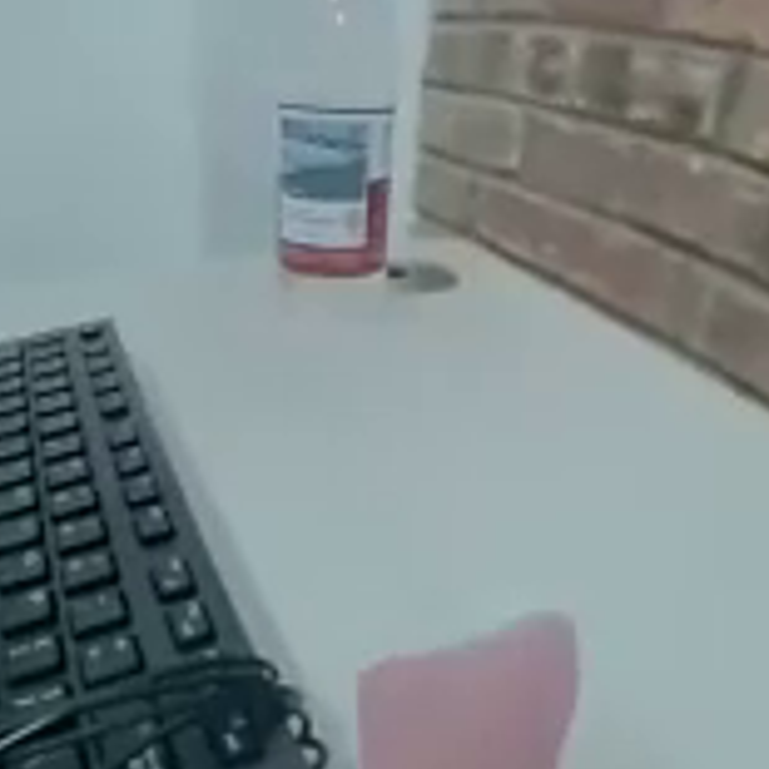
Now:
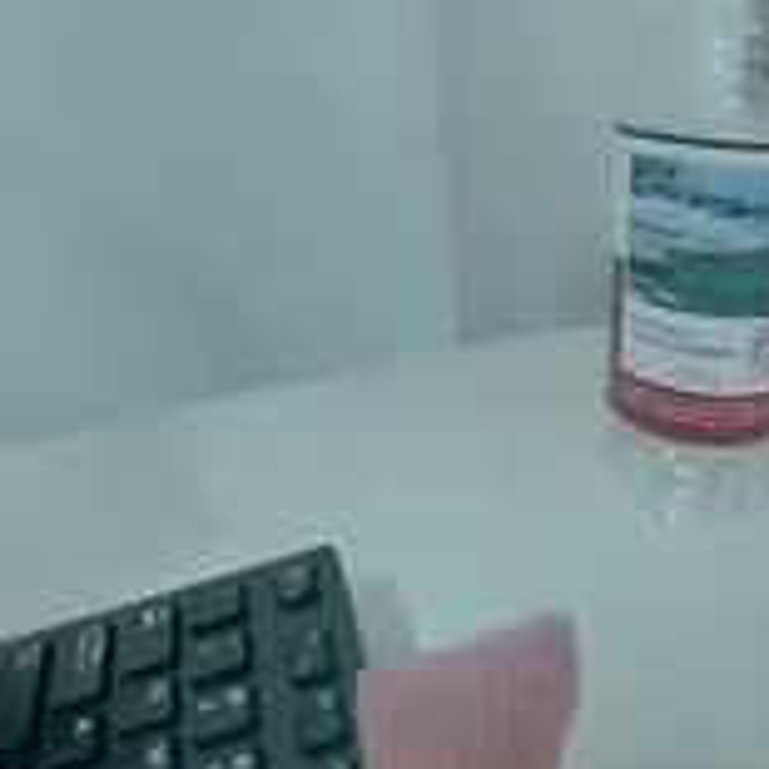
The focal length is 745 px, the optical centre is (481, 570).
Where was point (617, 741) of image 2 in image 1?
[258, 404]
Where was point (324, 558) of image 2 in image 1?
[109, 330]
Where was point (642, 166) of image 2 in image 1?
[287, 122]
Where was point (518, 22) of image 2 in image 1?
[261, 42]
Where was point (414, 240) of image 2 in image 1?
[178, 195]
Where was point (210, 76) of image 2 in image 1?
[38, 65]
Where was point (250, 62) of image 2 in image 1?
[68, 57]
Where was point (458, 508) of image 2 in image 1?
[188, 327]
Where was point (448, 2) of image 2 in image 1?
[213, 25]
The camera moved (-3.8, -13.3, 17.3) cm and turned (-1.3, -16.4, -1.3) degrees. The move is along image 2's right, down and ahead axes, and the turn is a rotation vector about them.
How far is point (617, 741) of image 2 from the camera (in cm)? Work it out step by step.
In image 1: (258, 404)
Lens distortion: small
Corrected for the turn = (258, 404) rotated by (1.3, 16.4, 1.3) degrees = (481, 391)
Disparity in y = 391 - 741 = -350 px
Pixels from centre = 391 - 570 = -179 px
Depth = (focal length * move down - pixels from centre * move ahead) / disparity = (745 * (-13.3) - (-179) * 17.3) / (-350) = (-9908.5 - (-3096.7)) / (-350) = -6811.8 / (-350) = 19.5 cm
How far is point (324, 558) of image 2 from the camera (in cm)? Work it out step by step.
In image 1: (109, 330)
Lens distortion: too large to triangulate
Depth: about 20.8 cm
